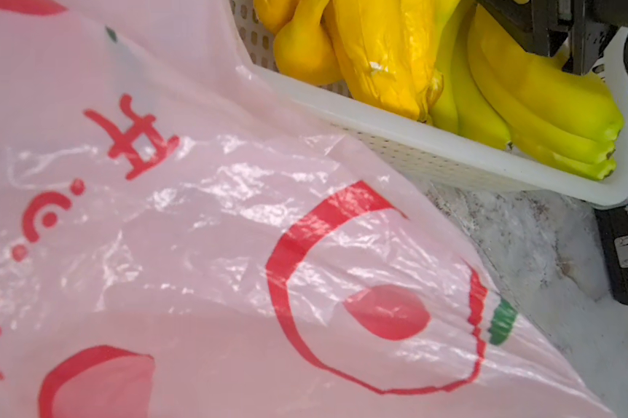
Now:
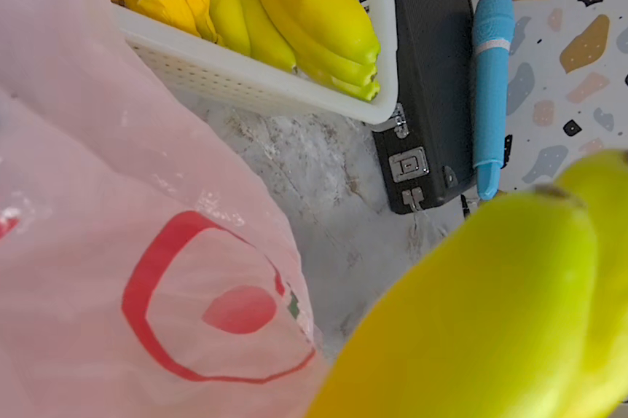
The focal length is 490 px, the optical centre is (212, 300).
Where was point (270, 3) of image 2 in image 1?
[486, 80]
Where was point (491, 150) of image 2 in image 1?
out of view
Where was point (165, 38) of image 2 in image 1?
[384, 123]
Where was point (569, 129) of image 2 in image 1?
out of view
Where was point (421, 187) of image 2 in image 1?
out of view
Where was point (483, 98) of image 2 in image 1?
out of view
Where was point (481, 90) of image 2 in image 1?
out of view
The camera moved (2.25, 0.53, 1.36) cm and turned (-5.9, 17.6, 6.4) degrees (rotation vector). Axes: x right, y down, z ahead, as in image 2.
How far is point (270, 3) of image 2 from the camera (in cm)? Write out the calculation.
In image 1: (486, 80)
Lens distortion: small, but non-square pixels can throw off triangulation
Depth ≈ 37.2 cm
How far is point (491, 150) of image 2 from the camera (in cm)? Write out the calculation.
In image 1: out of view, so can't triangulate
Depth ≈ 56.9 cm
